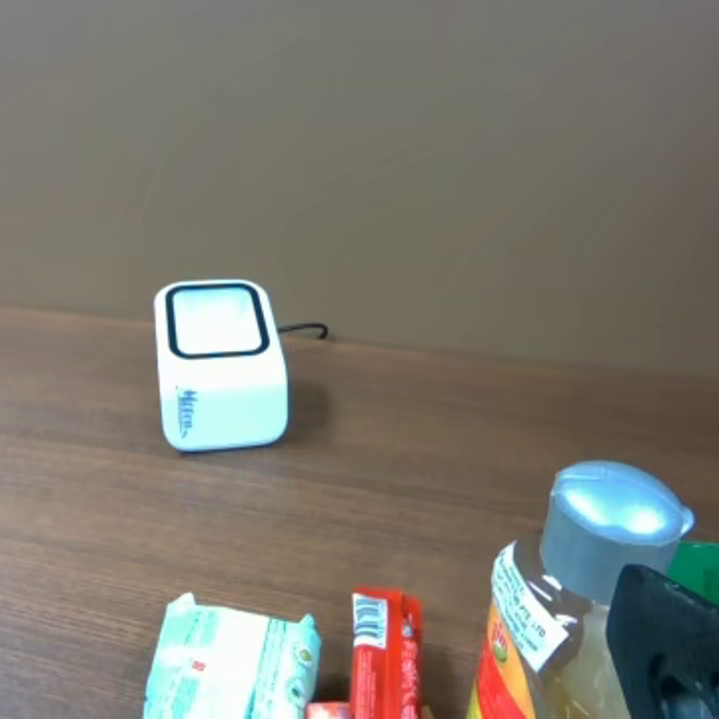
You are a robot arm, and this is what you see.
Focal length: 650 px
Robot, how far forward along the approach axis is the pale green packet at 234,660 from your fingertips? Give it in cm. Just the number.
12.0
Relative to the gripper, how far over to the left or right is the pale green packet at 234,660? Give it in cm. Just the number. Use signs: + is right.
-2.7
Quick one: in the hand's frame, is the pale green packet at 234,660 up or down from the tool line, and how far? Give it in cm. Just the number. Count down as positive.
15.4
